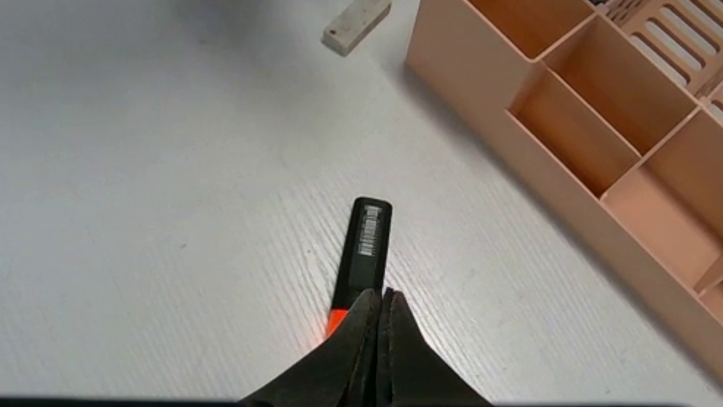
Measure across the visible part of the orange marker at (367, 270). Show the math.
Real size ≈ 2.6 cm
Opposite edges: (339, 265), (384, 274)
Size in pixels = √((384 − 339)² + (274 − 265)²) = 46 px
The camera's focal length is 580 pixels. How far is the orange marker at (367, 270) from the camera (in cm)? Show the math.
Distance from the camera = focal length × real size / size in pixels = 580 × 2.6 / 46 = 32.8 cm
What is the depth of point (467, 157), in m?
0.385
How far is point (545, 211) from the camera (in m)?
0.381
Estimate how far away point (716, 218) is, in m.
0.362
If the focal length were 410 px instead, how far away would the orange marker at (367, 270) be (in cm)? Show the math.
Distance from the camera = focal length × real size / size in pixels = 410 × 2.6 / 46 = 23.2 cm
